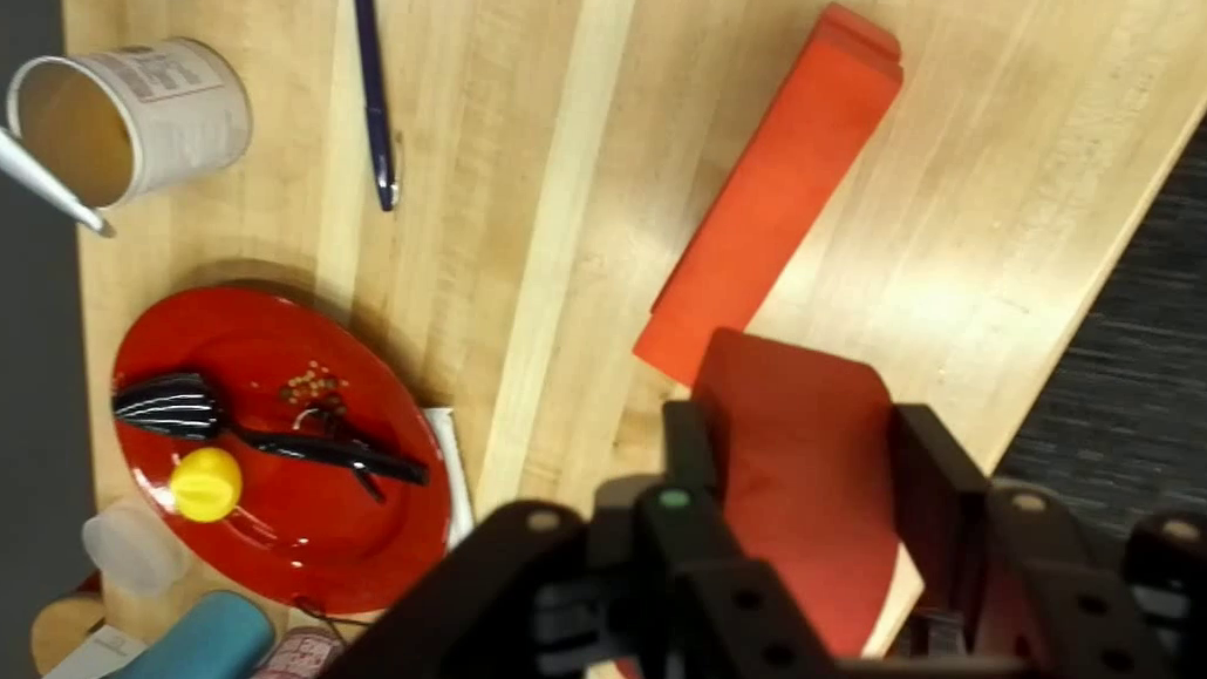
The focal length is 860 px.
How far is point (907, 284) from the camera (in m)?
0.442
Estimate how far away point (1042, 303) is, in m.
0.429
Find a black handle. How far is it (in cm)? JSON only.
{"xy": [342, 454], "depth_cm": 54.7}
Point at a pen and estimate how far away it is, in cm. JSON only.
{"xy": [379, 128], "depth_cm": 46.4}
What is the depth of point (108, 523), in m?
0.662
